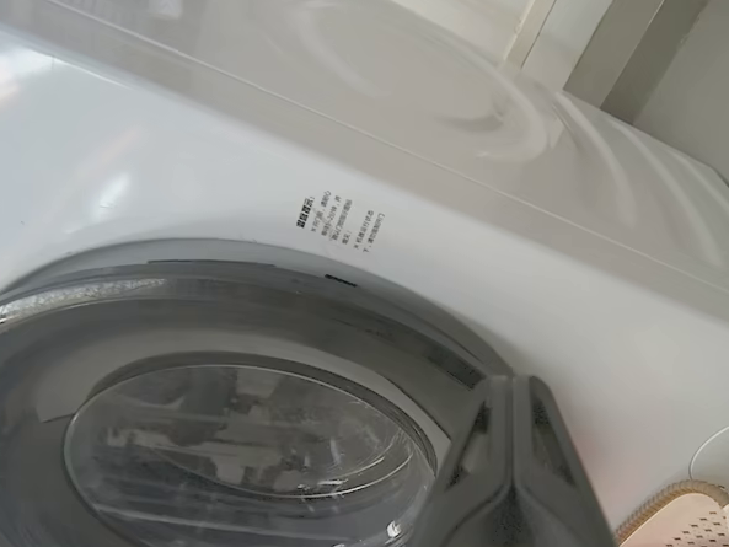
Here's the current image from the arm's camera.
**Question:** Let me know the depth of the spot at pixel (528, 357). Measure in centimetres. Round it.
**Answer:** That's 44 centimetres.

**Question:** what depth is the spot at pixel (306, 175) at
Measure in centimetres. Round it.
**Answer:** I'd say 39 centimetres.

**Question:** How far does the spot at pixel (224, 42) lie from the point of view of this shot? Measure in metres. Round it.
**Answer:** Looks like 0.46 metres.

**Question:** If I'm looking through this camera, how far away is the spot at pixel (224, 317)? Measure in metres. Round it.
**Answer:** Roughly 0.40 metres.

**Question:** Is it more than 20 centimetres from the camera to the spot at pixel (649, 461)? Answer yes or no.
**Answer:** yes

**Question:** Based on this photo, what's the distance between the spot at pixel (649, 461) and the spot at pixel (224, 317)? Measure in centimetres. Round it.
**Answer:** Just about 38 centimetres.

